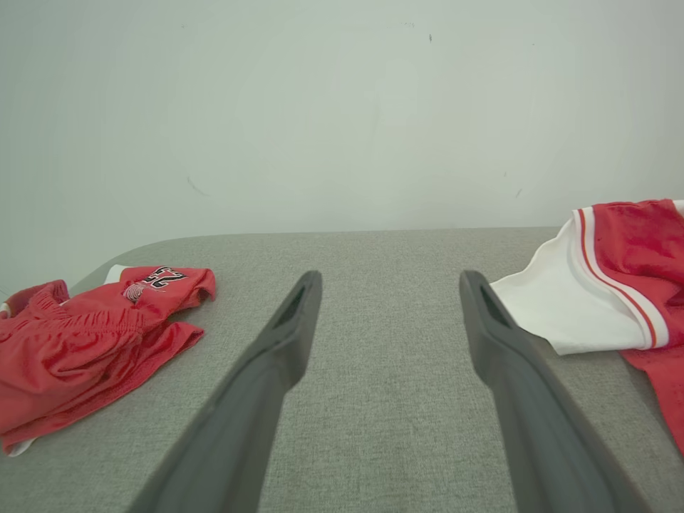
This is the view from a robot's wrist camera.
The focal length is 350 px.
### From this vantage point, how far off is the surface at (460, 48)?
0.474 metres from the camera.

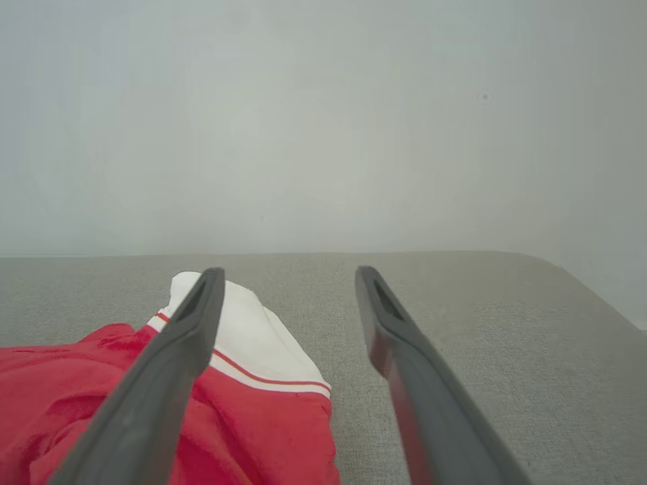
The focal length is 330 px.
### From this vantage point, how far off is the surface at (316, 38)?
0.464 metres from the camera.

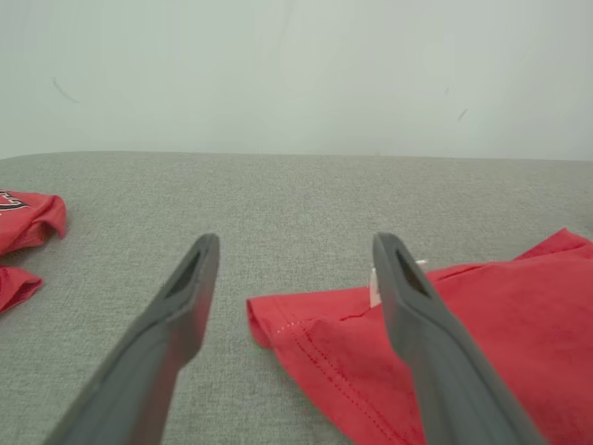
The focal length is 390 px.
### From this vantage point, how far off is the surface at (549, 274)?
0.191 metres from the camera.

